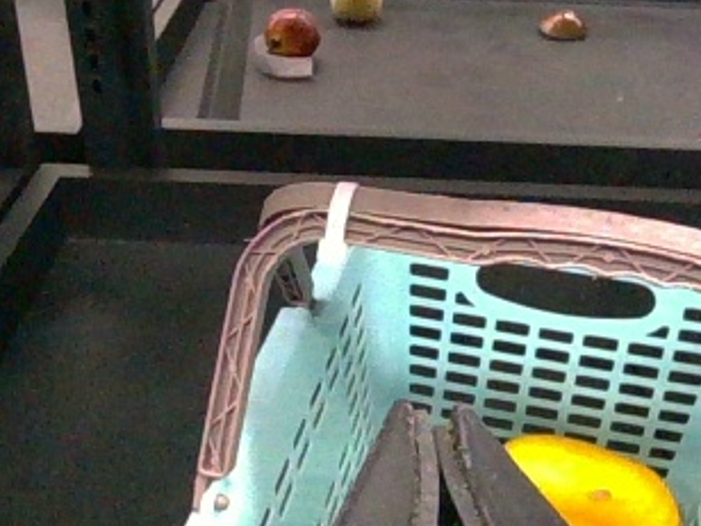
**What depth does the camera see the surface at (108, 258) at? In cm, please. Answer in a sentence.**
The surface at (108, 258) lies at roughly 85.9 centimetres from the camera.

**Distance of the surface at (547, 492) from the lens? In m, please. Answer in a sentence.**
The surface at (547, 492) sits 0.557 metres from the camera.

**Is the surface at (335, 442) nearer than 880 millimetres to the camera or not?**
Yes

